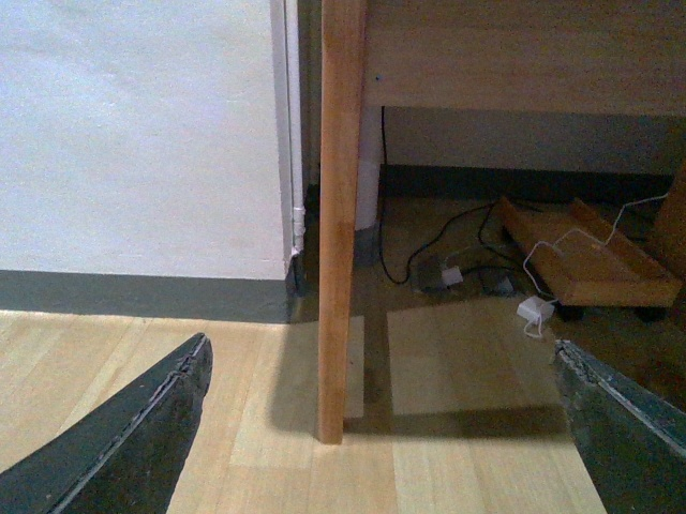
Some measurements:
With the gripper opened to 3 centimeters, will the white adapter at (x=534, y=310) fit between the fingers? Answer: No.
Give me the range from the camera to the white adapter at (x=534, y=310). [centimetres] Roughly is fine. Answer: Around 96 centimeters.
